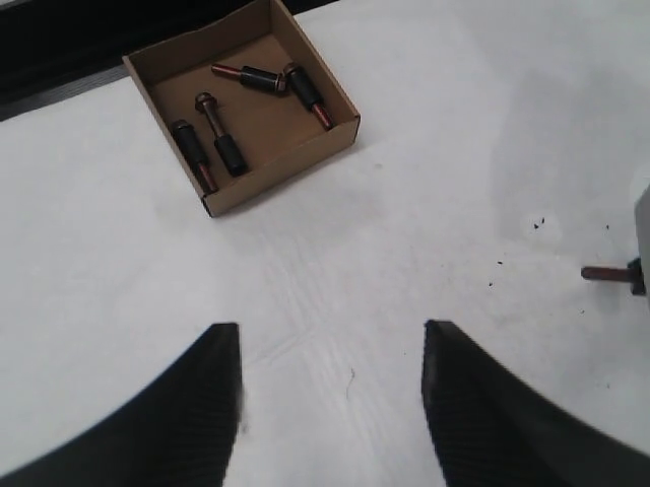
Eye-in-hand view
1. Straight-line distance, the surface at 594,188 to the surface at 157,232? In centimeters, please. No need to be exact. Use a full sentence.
In the real scene, the surface at 594,188 and the surface at 157,232 are separated by 39 centimeters, point to point.
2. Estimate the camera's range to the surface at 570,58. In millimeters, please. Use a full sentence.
The surface at 570,58 appears at a camera distance of 506 millimeters.
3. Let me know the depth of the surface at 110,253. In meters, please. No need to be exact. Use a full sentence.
Looking through the camera, the surface at 110,253 is about 0.42 meters away.
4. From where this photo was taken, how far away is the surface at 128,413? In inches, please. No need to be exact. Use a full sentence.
Looking through the camera, the surface at 128,413 is about 3 inches away.
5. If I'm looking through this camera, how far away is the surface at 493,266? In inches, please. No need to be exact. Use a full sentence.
The surface at 493,266 lies at roughly 17 inches from the camera.
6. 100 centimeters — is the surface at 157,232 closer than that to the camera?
yes
